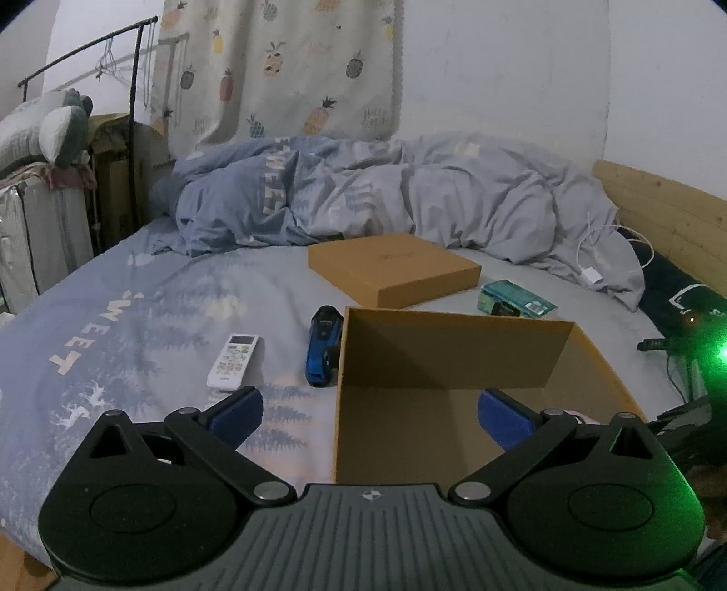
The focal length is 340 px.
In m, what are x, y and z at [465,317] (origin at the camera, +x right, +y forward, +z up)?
(0.103, 0.375, -0.005)

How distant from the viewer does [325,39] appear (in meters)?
1.057

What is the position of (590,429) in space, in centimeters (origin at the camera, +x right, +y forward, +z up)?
(6.5, 8.3, -3.5)

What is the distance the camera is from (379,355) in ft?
1.309

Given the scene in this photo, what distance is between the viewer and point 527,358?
412mm

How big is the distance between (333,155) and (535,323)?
3.467ft

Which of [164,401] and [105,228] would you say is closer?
[164,401]

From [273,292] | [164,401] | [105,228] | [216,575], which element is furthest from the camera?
[105,228]

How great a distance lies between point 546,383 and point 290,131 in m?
1.318

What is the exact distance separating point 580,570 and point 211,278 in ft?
2.457

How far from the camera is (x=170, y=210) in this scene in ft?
3.365

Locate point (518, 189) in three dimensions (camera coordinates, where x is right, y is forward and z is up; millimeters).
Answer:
(462, 970, 395)

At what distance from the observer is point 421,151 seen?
1.184 meters

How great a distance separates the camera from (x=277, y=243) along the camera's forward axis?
863mm

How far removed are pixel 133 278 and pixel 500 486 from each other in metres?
0.837

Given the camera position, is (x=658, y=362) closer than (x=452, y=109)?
Yes

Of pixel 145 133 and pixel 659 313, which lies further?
pixel 145 133

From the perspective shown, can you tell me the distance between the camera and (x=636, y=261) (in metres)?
0.817

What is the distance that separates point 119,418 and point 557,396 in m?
0.476

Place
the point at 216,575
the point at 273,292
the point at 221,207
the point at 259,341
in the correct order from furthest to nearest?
the point at 221,207, the point at 273,292, the point at 259,341, the point at 216,575

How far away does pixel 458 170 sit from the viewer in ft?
3.293

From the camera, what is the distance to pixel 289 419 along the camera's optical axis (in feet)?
1.208
